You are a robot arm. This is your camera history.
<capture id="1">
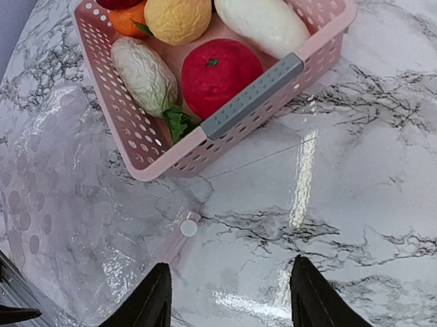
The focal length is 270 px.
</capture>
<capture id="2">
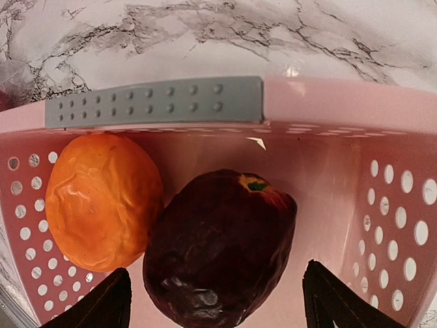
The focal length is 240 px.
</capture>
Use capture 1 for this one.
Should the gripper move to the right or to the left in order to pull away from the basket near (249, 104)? Left.
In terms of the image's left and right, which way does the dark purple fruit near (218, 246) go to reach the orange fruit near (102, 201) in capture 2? Left.
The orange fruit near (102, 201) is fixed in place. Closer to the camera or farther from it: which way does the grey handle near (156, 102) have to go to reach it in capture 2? Farther.
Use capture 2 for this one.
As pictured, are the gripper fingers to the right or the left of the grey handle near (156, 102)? Right.
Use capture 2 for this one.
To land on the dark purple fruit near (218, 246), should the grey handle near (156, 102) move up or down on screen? Down.
